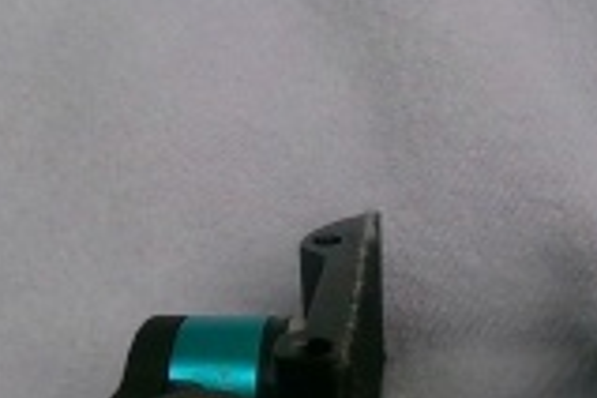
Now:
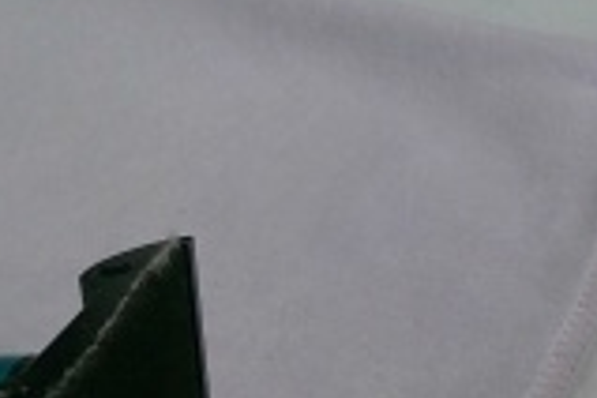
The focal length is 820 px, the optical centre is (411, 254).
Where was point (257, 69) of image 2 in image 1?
out of view
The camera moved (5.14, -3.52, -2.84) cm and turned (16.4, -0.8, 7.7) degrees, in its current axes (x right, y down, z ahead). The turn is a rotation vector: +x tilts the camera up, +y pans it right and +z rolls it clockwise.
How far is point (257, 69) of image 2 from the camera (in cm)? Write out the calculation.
In image 1: out of view, so can't triangulate
Depth by eye ≈ 29.4 cm
